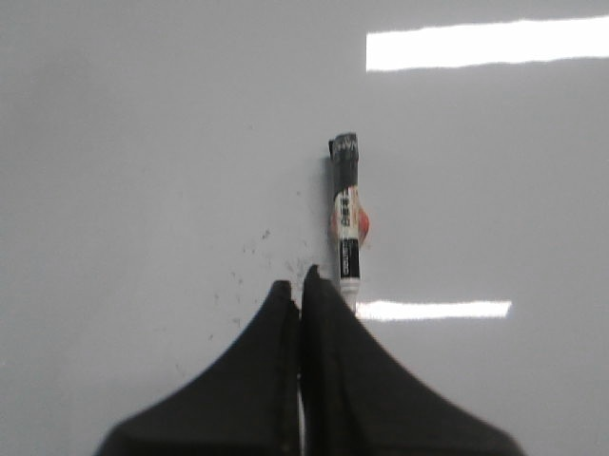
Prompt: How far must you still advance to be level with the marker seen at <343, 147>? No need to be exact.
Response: Roughly 24 centimetres

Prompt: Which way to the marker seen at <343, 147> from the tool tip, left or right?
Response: Right

